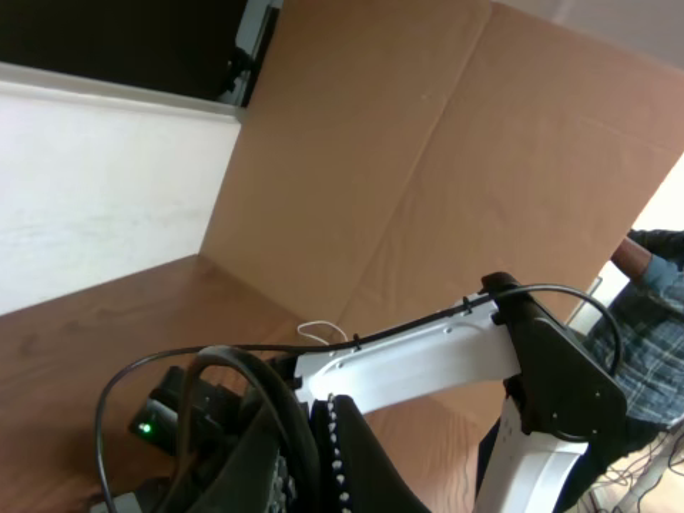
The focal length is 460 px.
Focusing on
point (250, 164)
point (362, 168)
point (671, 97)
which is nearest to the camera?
point (671, 97)

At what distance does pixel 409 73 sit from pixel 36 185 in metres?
0.708

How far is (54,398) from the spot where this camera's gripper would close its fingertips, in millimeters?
675

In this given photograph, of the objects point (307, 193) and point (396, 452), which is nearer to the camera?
point (396, 452)

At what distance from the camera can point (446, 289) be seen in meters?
1.016

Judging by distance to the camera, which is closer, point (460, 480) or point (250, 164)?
point (460, 480)

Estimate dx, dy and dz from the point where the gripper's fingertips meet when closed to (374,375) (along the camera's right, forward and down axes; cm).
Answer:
(3.4, 29.5, 6.6)

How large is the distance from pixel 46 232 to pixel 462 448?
34.44 inches

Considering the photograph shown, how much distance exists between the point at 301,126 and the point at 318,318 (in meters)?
0.452

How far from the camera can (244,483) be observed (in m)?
0.060

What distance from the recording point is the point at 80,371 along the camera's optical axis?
68.2 cm

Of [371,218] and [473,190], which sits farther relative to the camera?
[371,218]

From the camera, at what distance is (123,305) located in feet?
2.873

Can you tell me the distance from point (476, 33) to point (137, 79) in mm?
711

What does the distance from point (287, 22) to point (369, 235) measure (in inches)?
19.75

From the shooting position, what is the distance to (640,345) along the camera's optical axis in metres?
1.306

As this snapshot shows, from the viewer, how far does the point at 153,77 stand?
3.350 ft

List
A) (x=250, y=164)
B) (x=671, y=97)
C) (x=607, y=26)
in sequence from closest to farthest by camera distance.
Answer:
(x=671, y=97), (x=250, y=164), (x=607, y=26)

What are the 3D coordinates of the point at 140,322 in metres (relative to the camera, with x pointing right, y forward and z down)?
(-0.383, 0.851, 0.126)

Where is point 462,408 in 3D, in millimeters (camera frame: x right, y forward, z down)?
(272, 1071, 345)

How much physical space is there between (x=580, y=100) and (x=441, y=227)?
1.112 ft

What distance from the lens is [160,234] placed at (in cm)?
101.1

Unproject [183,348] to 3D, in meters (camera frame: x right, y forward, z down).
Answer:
(-0.297, 0.843, 0.171)

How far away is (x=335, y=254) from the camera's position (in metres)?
1.075

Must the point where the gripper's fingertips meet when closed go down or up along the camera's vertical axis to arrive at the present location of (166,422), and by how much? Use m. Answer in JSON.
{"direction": "down", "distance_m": 0.116}

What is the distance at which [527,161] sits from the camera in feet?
2.994

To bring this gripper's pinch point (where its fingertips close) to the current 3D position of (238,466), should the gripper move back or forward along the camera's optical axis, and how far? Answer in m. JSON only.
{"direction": "back", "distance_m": 0.031}
